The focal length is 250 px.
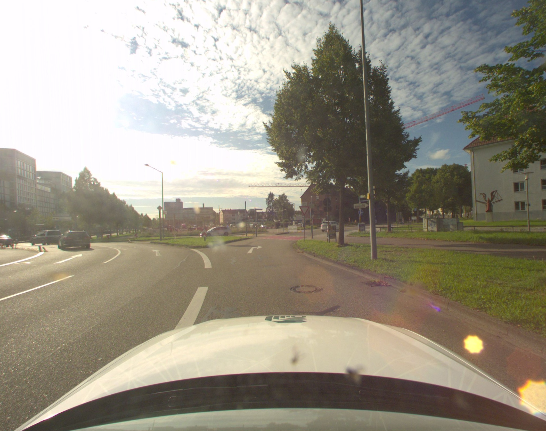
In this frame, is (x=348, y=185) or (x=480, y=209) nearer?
(x=348, y=185)

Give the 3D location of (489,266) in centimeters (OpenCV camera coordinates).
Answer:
(562, 132, 624)

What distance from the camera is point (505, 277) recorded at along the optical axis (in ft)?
17.4

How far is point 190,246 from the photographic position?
60.6 feet

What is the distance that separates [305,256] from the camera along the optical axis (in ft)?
38.2

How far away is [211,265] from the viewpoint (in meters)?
9.79

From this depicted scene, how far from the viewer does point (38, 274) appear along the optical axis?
8847mm

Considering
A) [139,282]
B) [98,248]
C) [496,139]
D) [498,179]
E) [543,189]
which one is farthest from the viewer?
[498,179]

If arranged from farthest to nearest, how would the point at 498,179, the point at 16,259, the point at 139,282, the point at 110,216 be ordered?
1. the point at 110,216
2. the point at 498,179
3. the point at 16,259
4. the point at 139,282

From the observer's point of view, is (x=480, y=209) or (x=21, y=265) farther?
(x=480, y=209)

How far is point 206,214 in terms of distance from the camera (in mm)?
22706

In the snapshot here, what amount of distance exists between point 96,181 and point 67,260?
51.8 metres

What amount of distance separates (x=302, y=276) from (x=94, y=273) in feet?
23.4

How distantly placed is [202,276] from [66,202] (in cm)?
6054

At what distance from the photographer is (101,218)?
52.5 meters

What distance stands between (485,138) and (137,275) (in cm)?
980

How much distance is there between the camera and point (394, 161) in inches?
405

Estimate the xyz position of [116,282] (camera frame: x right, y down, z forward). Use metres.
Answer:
(-4.32, 1.85, 7.08)

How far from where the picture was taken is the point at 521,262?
667 cm

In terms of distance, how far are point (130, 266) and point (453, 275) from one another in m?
10.8

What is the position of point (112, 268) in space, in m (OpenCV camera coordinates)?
(-6.24, 2.04, 9.97)

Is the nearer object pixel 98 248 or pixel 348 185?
pixel 348 185

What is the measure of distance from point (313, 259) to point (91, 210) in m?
56.5
